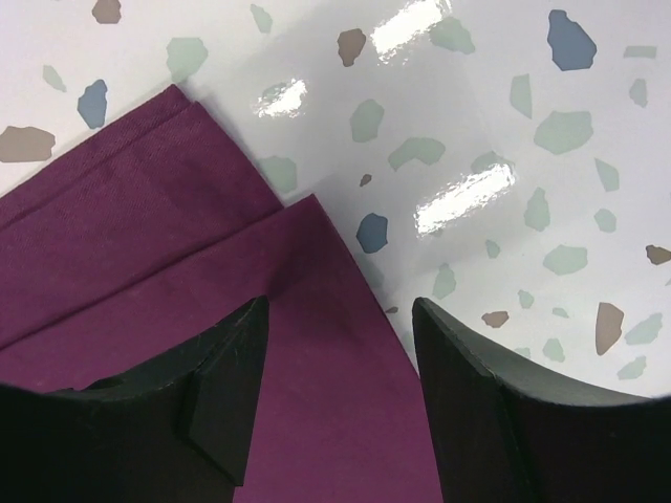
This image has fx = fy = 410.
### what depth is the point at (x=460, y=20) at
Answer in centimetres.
13 centimetres.

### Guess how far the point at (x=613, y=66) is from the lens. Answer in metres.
0.13 metres.

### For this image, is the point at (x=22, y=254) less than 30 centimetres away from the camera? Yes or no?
Yes.

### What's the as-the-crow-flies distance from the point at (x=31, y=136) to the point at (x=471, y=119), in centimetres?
15 centimetres.

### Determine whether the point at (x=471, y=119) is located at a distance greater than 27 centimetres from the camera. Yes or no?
No.

